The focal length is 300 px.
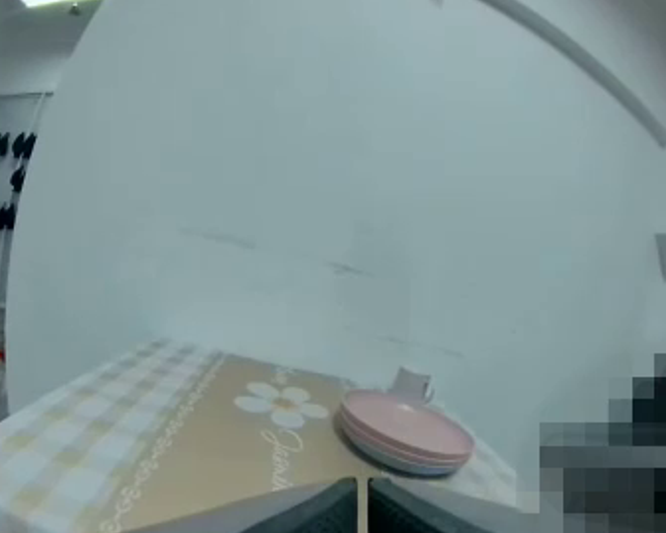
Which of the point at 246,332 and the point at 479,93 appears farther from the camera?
the point at 479,93

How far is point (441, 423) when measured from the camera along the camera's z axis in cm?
51.9

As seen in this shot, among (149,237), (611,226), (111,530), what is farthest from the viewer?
(611,226)

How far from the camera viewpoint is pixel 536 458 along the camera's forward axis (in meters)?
0.817

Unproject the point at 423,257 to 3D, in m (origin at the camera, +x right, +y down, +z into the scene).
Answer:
(0.246, -0.029, 0.799)

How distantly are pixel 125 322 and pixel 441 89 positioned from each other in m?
1.090

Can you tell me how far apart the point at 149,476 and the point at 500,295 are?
36.59 inches

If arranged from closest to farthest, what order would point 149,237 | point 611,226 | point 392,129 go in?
point 149,237
point 392,129
point 611,226

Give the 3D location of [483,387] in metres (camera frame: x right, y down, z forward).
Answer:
(0.471, 0.365, 0.804)

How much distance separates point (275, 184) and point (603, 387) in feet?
4.662

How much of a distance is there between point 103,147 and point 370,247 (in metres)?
0.786

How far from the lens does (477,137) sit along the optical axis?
0.827m

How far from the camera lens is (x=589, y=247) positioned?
870 millimetres

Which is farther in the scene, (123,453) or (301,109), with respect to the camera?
(301,109)

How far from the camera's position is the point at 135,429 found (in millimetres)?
319

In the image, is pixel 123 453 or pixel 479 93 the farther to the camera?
pixel 479 93

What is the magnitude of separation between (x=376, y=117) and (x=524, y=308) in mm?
719

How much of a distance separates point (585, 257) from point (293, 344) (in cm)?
103.7

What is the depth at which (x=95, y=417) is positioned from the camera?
1.023 feet

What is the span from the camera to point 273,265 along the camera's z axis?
75.9 centimetres

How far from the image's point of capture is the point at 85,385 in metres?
0.380

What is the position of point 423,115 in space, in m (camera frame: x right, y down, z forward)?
(0.246, -0.436, 0.812)

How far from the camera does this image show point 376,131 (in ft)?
2.612
